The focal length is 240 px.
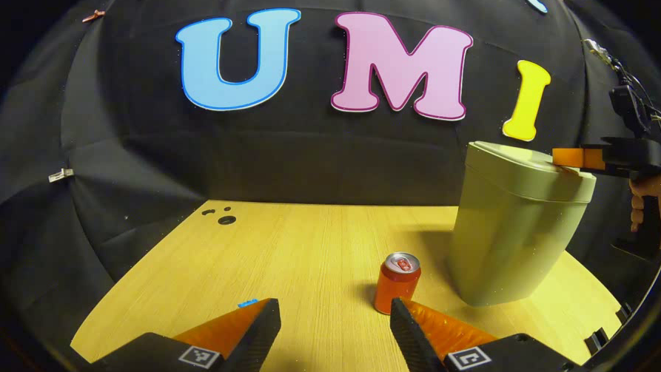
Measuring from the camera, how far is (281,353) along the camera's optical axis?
23.6 cm

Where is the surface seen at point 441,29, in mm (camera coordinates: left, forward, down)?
(-276, 422, -451)

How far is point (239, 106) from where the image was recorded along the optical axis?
0.54 meters

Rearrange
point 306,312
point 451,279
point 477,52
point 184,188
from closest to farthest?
point 306,312, point 451,279, point 477,52, point 184,188

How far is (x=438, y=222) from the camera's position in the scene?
60.7cm

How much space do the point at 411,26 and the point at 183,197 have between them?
87.8 cm

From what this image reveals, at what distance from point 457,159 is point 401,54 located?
35.2cm

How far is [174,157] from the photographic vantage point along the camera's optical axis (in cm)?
61.5

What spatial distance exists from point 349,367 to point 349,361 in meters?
0.01

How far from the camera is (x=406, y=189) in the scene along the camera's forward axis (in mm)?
670

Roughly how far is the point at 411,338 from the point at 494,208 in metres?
0.24

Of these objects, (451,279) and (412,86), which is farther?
(412,86)

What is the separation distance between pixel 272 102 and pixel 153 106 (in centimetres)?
38.2

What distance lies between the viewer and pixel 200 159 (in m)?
0.63

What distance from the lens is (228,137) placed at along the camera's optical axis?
0.60 meters

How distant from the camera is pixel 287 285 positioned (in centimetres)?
38.4

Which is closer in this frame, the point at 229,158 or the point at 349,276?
the point at 349,276

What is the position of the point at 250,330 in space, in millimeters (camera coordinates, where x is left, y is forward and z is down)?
(41, 94, 83)

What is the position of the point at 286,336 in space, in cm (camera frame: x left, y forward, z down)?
(6.4, 26.8, 24.2)

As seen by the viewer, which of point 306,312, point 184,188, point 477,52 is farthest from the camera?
point 184,188

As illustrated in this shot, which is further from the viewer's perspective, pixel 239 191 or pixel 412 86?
pixel 239 191

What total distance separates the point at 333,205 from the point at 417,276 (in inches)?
17.55

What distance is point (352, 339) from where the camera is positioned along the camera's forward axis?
0.27m
